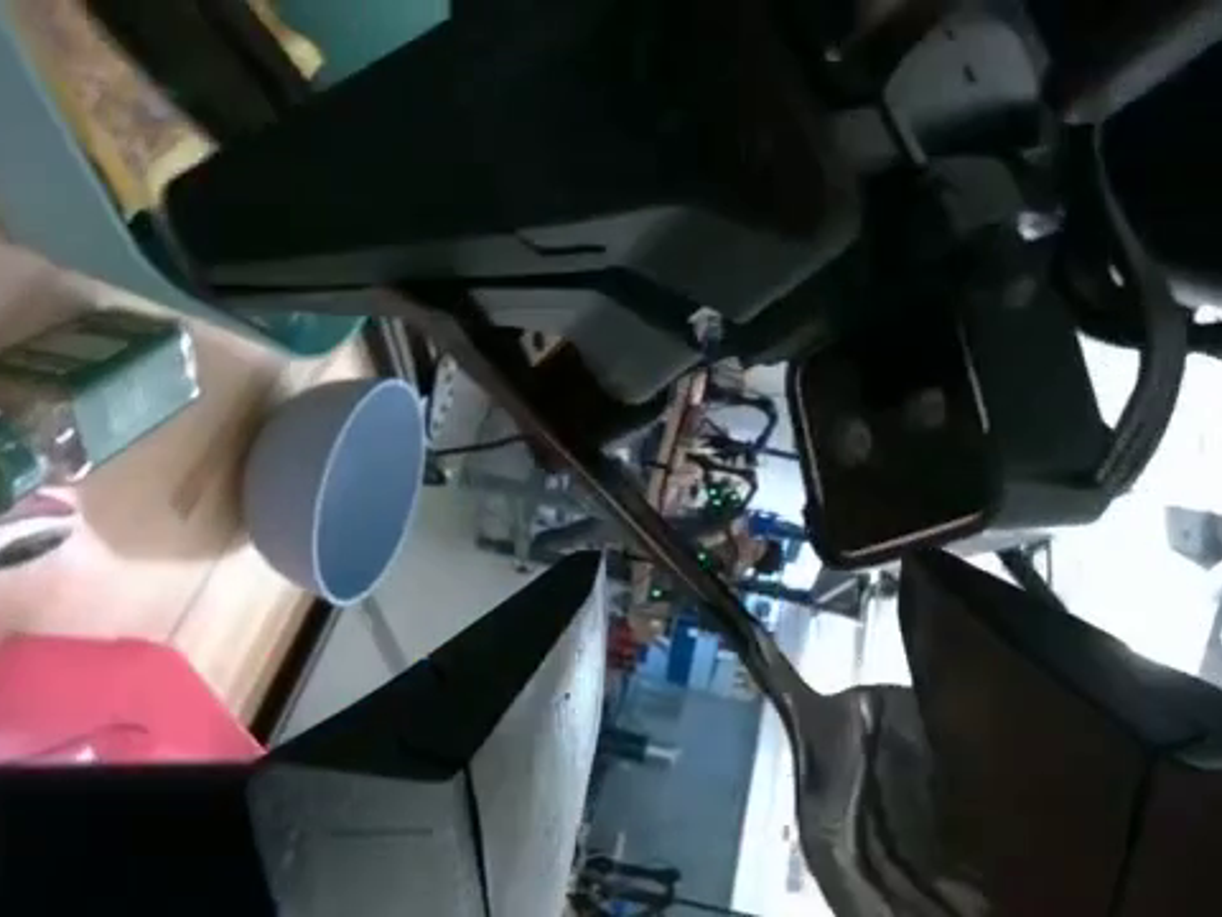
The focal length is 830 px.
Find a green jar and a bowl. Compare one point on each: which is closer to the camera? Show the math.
Green jar: at (44, 411), depth ≈ 31.0 cm
Bowl: at (327, 434), depth ≈ 48.1 cm
Compare the depths: 31.0 < 48.1
Closer: green jar
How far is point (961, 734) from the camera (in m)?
0.096
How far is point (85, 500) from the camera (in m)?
0.390
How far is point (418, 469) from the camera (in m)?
0.610
